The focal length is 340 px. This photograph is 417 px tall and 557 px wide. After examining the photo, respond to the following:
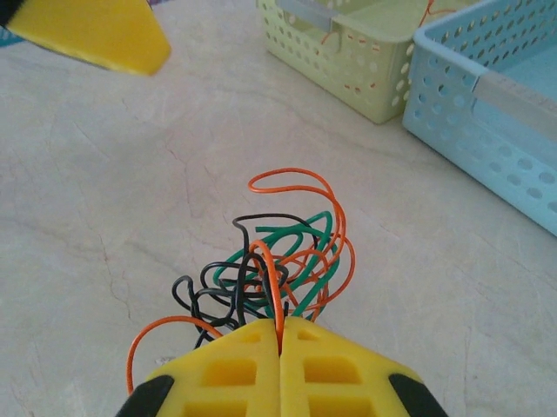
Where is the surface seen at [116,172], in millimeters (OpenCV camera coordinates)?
(-138, -33, 297)

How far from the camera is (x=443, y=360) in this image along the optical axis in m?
0.187

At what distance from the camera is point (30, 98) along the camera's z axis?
0.381m

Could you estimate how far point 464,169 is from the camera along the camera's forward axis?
26.5 centimetres

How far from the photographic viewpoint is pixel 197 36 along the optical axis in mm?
448

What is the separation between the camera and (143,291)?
0.738 ft

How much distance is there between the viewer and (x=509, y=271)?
21.6 centimetres

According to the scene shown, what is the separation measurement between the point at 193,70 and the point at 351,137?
0.209m

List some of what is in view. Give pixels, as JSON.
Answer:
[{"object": "orange strand", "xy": [276, 282]}]

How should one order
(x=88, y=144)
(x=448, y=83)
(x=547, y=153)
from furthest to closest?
(x=88, y=144)
(x=448, y=83)
(x=547, y=153)

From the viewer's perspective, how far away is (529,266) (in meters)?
0.218

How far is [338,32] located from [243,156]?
129 mm

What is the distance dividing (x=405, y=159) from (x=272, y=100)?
145 millimetres

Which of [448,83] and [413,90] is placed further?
[413,90]

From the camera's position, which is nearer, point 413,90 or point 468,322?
point 468,322

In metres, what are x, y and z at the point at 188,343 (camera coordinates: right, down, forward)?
(-0.051, 0.079, 0.202)

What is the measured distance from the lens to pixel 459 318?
0.201m

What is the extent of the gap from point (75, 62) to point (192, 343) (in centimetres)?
40.1
